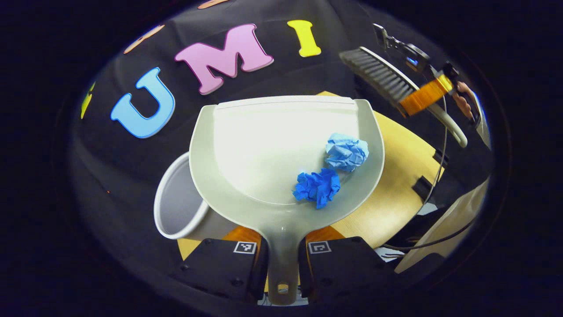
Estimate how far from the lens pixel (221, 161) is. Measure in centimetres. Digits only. 14.0
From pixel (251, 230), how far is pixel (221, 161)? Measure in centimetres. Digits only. 8.7
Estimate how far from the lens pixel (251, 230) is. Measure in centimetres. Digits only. 9.5
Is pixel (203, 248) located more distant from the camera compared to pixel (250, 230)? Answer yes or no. No.
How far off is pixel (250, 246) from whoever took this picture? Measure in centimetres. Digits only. 6.8
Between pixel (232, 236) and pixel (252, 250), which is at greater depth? pixel (232, 236)
